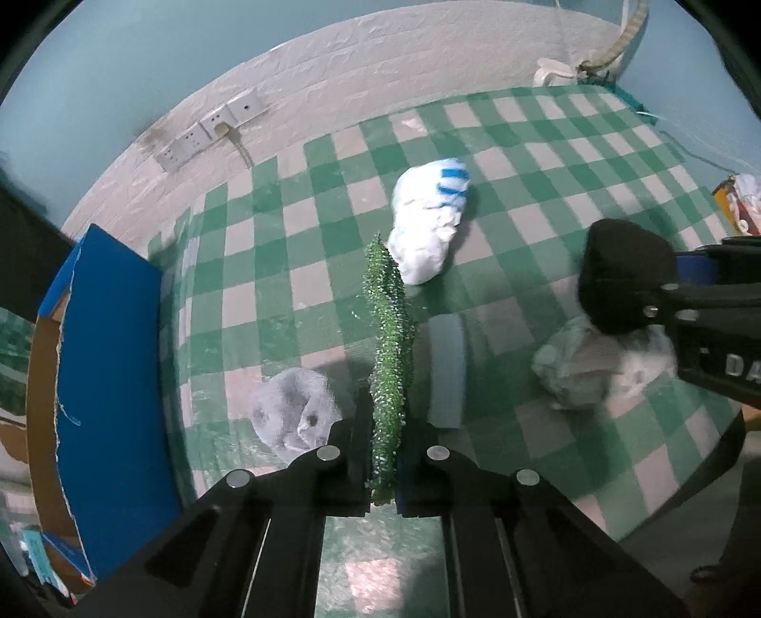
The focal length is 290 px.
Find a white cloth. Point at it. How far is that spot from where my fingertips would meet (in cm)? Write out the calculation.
Where the fingertips would meet: at (378, 396), depth ≈ 13.1 cm
White cloth: at (429, 198), depth ≈ 17.0 cm
Ahead = object depth - fingertip depth = 17.0 - 13.1 = 3.9 cm
Right of the fingertips ≈ 3.2 cm
Down from the fingertips ≈ -11.1 cm
Straight-line distance = sqrt(ahead^2 + right^2 + down^2) = sqrt(3.9^2 + 3.2^2 + (-11.1)^2) = 12.2 cm
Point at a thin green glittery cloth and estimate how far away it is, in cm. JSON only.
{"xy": [384, 288], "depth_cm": 11.4}
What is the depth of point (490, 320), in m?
0.181
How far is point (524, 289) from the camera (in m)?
0.184
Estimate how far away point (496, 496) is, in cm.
6.4
